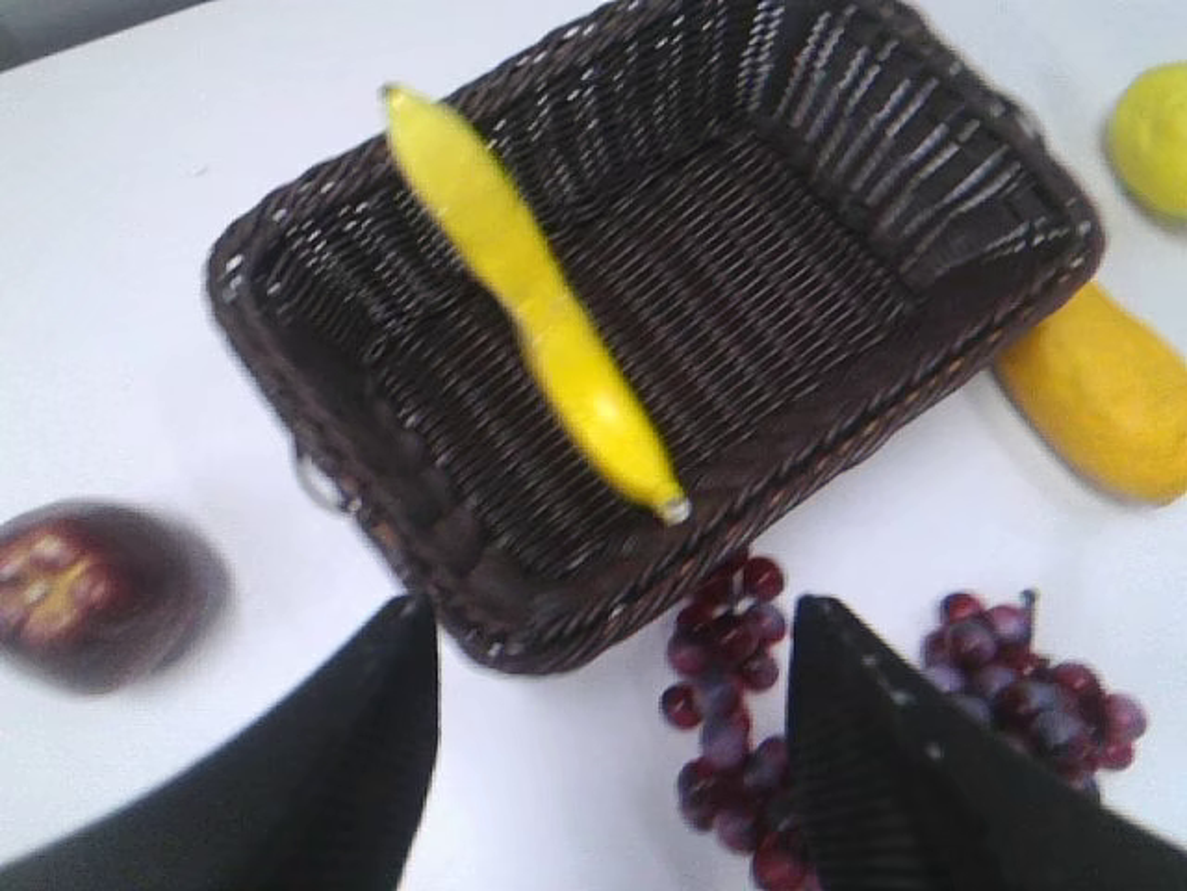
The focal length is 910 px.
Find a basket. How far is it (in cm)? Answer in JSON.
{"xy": [371, 502], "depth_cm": 29.1}
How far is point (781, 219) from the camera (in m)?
0.42
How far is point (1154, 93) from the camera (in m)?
0.41
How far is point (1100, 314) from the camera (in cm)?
37.7
